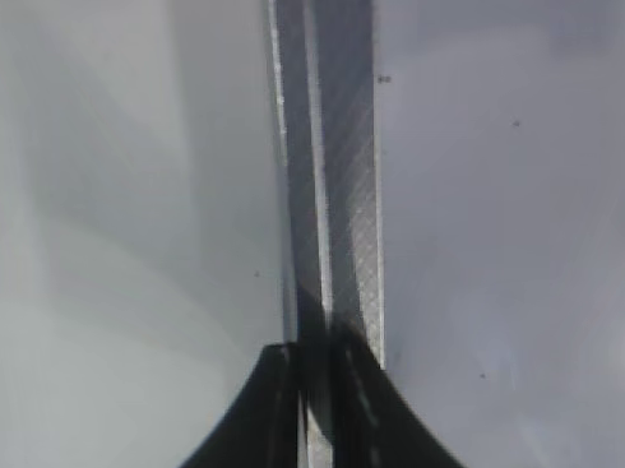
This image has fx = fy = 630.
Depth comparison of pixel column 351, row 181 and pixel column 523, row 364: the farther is pixel column 523, row 364.
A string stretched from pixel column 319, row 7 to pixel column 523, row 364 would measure 0.106 meters.
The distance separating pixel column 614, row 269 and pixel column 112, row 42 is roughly 0.128 meters.
